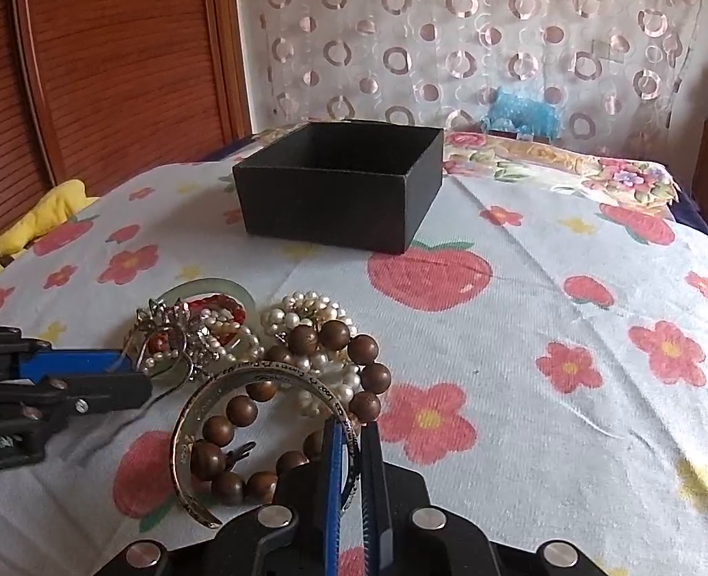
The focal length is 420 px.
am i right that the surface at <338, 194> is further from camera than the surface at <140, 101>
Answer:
no
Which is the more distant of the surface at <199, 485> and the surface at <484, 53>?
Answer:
the surface at <484, 53>
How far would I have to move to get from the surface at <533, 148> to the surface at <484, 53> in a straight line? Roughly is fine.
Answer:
33 inches
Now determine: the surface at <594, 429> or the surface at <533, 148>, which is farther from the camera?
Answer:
the surface at <533, 148>
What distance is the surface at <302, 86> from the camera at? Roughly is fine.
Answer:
84 inches
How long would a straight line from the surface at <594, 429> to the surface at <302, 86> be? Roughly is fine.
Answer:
92 inches
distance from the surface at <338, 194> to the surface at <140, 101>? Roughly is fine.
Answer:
41 inches
